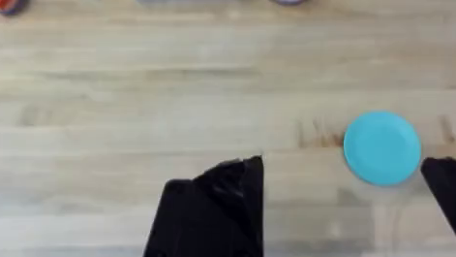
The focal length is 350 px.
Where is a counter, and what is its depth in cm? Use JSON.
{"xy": [102, 155], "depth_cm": 53.9}
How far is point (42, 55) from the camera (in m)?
0.58
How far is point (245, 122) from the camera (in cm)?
54.8
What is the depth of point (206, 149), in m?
0.54
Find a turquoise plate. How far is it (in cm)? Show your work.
Pixel: (381, 147)
Endpoints: (343, 148), (420, 148)
Size in pixels = 420 − 343 = 77 px
Real size ≈ 11.5 cm
Depth = focal length × real size ÷ size in pixels = 350 × 11.5 ÷ 77 = 52.3 cm
